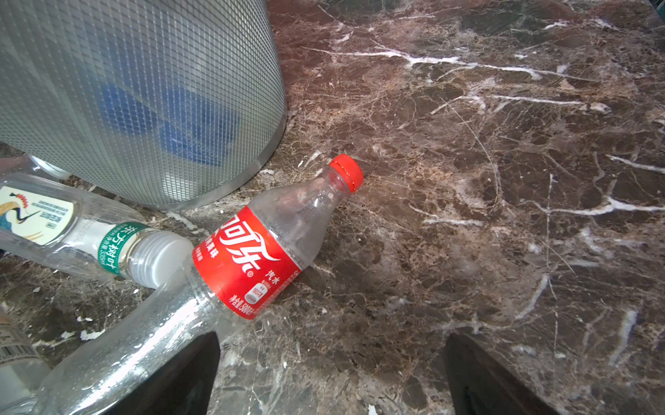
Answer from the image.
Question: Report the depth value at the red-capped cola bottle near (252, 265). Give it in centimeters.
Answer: 14.3 centimeters.

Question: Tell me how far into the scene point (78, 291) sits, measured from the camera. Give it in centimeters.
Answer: Its depth is about 21.2 centimeters.

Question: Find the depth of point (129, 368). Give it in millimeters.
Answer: It's about 131 millimeters away.

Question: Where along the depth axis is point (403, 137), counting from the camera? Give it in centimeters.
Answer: 24.0 centimeters, roughly.

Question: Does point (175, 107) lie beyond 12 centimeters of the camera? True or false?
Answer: True

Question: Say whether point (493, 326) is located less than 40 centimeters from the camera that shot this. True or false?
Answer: True

